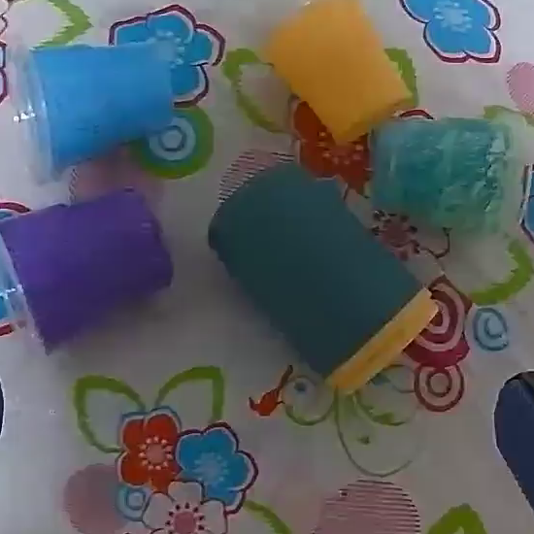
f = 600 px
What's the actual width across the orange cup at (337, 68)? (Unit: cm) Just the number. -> 6
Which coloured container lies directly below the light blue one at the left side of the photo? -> The purple one
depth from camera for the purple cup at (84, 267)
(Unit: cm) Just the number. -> 26
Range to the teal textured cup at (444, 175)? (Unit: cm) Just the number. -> 30
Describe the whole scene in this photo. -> Five colourful cup-shaped containers lie on their sides on a pale fabric printed with flowers, leaves and circles. They are light blue, purple, yellow-orange, dark teal with a yellow end, and a crinkly-looking green. Dark shapes, probably parts of the gripper, show at the left and right edges.
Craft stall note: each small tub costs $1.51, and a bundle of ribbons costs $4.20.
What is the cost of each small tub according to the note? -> Each small tub costs $1.51.
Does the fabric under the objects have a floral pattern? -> Yes, the fabric is printed with flowers.
